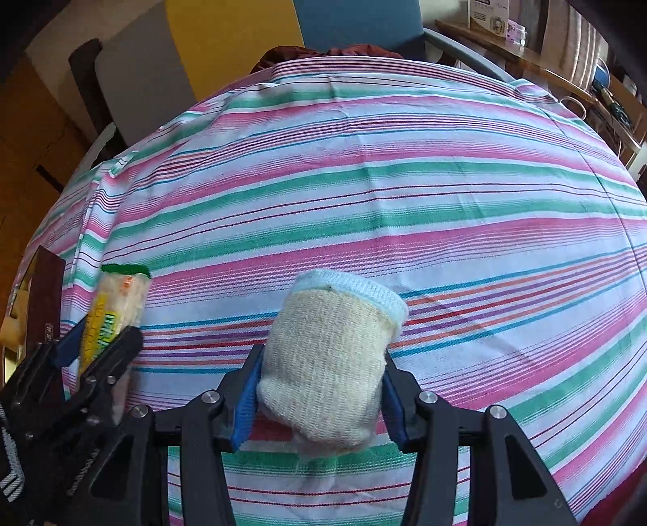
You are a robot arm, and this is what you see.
[request] the rolled sock @ [332, 356], width
(Unit: cm) Answer in a sentence.
[reply] A gripper closing on the rolled sock @ [332, 356] needs an opening of about 5 centimetres.
